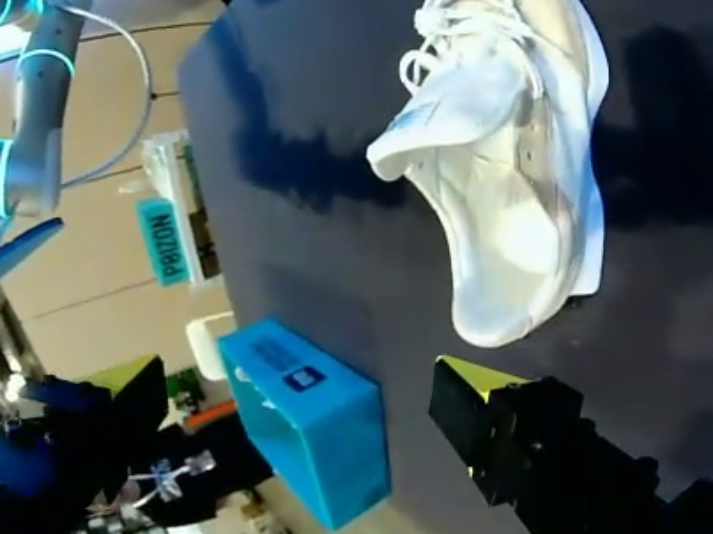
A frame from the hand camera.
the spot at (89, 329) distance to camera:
201.0 cm
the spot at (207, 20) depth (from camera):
170.4 cm
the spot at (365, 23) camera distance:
32.5 cm
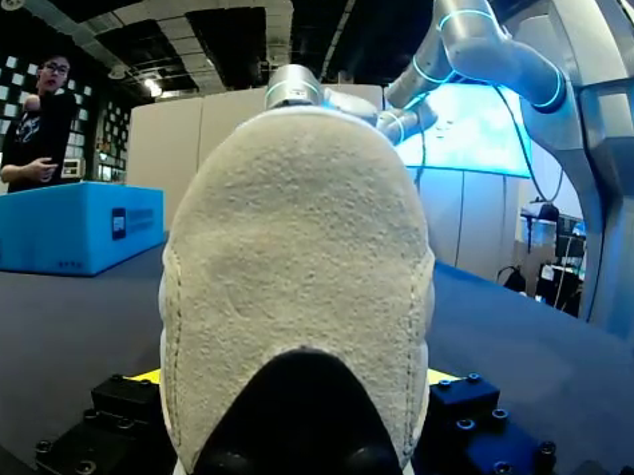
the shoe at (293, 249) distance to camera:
6.8 cm
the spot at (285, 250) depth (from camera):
6.8 cm
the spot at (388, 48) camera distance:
376.3 cm
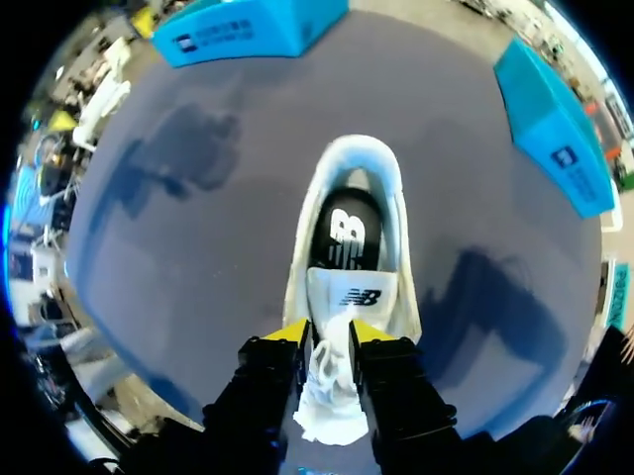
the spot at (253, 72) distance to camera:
24.5 cm
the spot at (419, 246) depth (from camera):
21.8 cm
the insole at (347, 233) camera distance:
17.8 cm
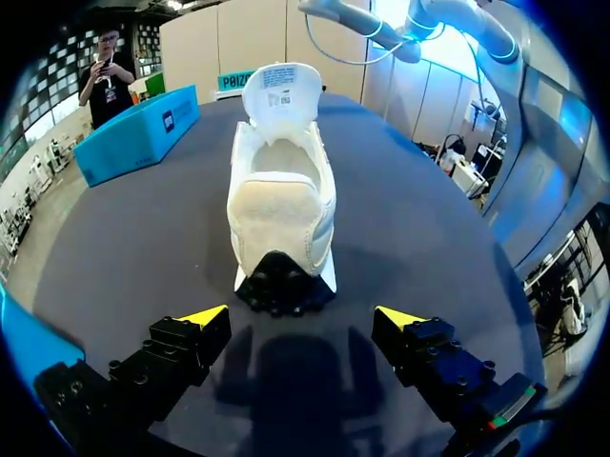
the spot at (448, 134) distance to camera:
187.6 cm
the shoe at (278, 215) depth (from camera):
11.0 cm
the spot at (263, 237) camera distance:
11.8 cm
